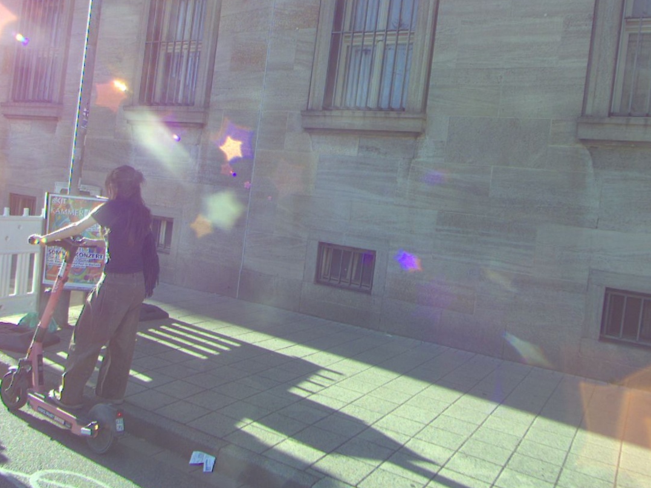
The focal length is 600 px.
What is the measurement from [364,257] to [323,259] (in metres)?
0.56

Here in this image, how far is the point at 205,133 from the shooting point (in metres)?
8.68

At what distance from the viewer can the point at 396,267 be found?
287 inches

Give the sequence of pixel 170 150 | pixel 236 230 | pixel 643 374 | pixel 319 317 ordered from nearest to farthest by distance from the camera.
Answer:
pixel 643 374
pixel 319 317
pixel 236 230
pixel 170 150

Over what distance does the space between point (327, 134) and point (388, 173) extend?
1.00 m

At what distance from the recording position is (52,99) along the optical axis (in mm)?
10368

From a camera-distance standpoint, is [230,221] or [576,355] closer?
[576,355]

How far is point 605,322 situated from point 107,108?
7901 mm

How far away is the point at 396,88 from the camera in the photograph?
7642 millimetres

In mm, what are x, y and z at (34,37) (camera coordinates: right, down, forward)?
(-5396, -3689, 10611)

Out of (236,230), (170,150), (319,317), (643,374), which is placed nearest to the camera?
(643,374)

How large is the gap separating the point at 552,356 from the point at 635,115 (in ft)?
8.32

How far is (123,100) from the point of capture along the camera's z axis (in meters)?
9.55

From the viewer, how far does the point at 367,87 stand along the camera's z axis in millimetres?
7896

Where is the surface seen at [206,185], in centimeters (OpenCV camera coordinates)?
(-176, -84, 866)

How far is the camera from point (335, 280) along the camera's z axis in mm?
7879

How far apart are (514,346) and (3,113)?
982 cm

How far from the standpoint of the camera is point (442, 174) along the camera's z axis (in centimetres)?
705

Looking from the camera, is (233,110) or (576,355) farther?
(233,110)

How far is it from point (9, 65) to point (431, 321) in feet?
30.3

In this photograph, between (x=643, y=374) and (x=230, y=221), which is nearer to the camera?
(x=643, y=374)

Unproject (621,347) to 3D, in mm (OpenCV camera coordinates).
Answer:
(2949, 990, 6201)

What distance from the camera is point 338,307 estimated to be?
761 cm
